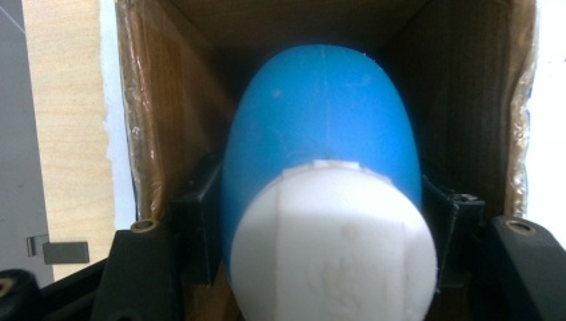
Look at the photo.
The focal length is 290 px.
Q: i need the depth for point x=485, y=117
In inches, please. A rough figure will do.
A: 3 inches.
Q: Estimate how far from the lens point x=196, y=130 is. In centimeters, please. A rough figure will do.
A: Roughly 9 centimeters from the viewpoint.
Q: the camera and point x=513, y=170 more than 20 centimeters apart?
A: Nope
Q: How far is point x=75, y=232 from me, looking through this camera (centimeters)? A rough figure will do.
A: Roughly 27 centimeters from the viewpoint.
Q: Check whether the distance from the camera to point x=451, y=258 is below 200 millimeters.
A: Yep
